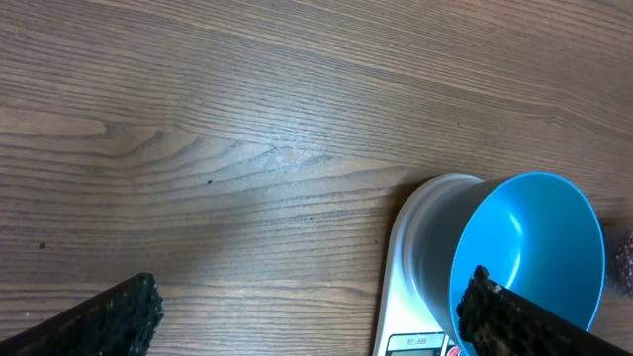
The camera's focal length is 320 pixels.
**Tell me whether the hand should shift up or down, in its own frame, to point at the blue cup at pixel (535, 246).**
Down.

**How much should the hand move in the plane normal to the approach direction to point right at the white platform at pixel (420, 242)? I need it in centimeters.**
Right 8.9 cm, down 9.9 cm.

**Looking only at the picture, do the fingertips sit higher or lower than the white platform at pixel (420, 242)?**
Lower.

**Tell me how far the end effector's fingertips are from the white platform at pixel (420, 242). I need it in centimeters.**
20.3 cm.

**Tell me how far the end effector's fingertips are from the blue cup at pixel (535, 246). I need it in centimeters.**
31.1 cm.

